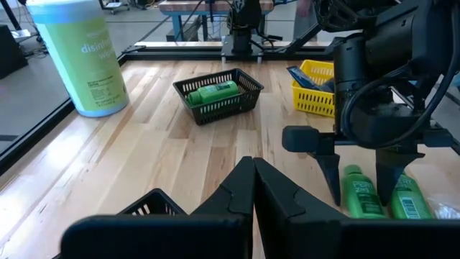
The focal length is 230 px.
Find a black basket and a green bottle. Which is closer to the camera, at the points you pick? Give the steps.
Black basket: at (235, 104), depth: about 45.0 cm
Green bottle: at (363, 205), depth: about 27.6 cm
Comparison: 27.6 < 45.0
Closer to the camera: green bottle
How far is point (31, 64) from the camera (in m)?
3.099
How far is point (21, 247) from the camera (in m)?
0.270
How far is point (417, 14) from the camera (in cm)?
19.4
